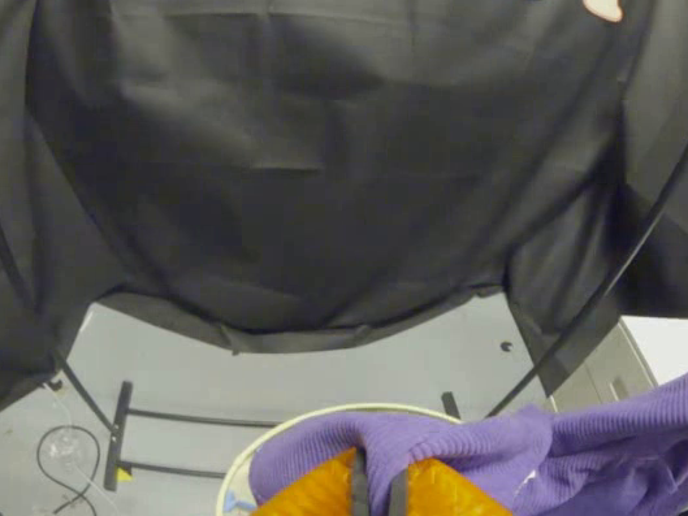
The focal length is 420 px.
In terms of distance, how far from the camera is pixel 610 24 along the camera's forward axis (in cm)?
62.3

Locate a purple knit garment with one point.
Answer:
(574, 450)

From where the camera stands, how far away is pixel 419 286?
42.71 inches

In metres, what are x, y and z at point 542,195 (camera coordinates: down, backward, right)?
(-0.171, -0.922, 0.486)

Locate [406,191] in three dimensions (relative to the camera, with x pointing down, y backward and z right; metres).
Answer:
(-0.162, -0.874, 0.134)

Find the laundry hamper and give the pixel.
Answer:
(263, 443)

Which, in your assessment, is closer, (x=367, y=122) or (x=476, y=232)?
(x=367, y=122)

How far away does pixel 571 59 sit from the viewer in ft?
2.246

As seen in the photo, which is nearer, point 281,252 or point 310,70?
point 310,70

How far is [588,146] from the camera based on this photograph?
2.754 ft

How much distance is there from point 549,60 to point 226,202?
0.758 metres

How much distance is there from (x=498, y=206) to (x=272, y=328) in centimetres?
70.1

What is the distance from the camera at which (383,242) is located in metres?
0.963

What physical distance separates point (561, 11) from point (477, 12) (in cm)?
19.6

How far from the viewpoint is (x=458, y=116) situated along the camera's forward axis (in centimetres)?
76.2

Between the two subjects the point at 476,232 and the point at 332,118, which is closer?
the point at 332,118

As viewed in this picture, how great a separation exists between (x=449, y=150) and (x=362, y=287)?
455mm

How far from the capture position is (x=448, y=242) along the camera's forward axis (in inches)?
38.93

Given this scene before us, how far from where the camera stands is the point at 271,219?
2.905 ft
